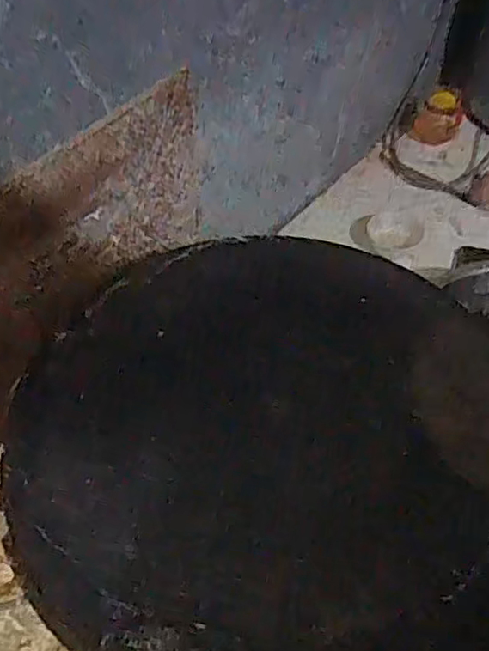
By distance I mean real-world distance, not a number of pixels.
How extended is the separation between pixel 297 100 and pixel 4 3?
563 mm

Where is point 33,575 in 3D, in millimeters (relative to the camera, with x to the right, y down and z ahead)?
(-185, 219, 518)

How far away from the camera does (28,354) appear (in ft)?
2.464

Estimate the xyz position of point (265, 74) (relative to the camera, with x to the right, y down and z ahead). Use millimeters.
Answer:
(32, -364, 944)

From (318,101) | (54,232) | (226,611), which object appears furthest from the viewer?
(318,101)

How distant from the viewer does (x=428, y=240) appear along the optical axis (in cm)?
118.2

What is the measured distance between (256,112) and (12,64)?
1.383 ft

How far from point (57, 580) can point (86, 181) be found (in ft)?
1.465

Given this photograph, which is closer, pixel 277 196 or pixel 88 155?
pixel 88 155

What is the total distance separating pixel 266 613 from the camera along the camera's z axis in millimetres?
490

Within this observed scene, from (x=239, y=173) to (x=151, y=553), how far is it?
0.656m

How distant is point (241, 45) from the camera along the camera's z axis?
2.809 ft

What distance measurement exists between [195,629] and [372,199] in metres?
0.975

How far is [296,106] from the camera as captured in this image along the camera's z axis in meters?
1.051

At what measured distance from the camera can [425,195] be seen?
1.234m

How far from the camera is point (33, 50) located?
61.3 cm

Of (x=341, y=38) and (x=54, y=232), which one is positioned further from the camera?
(x=341, y=38)

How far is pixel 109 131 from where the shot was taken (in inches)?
28.44

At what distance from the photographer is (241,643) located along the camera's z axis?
47.3cm

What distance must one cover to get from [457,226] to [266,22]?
0.574 m

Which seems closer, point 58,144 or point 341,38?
point 58,144

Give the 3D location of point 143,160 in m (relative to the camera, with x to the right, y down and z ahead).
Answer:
(-0.125, -0.204, 0.804)

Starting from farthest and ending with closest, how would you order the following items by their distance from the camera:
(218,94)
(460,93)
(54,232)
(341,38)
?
(460,93), (341,38), (218,94), (54,232)
